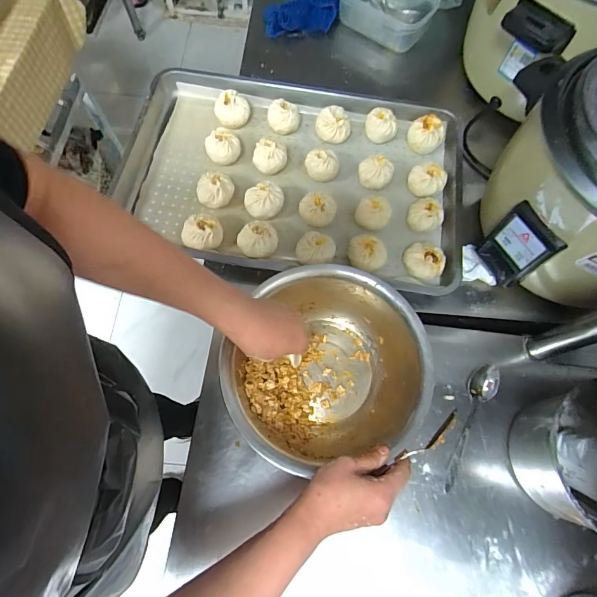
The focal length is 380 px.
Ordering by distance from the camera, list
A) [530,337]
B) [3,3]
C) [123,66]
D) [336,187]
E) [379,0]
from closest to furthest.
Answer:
[530,337]
[336,187]
[379,0]
[3,3]
[123,66]

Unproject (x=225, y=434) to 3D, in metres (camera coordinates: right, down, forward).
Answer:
(-0.103, 0.194, 0.538)

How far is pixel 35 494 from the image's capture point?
207mm

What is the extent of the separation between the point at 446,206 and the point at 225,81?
48.8cm

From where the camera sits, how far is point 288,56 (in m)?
0.838

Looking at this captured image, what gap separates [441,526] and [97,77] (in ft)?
7.860

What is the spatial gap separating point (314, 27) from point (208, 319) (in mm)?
767

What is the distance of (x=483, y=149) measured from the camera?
30.19 inches

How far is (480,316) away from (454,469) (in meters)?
0.244

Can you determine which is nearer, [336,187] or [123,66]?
[336,187]

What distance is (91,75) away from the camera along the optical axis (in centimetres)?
194.4

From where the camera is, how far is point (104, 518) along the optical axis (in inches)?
15.77

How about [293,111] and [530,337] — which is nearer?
[530,337]

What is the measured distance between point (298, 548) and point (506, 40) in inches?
31.87

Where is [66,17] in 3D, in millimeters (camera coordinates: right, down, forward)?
(-663, -802, 1077)

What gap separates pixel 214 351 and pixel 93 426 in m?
0.310

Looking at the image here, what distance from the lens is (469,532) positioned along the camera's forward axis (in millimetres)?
508

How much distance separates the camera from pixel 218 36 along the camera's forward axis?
2.003 meters

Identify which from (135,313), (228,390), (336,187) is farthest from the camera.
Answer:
(135,313)

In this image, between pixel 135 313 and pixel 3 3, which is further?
pixel 135 313

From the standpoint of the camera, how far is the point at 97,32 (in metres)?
2.079

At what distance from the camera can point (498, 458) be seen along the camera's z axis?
0.546 meters

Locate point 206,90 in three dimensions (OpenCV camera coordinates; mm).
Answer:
(-183, -413, 748)
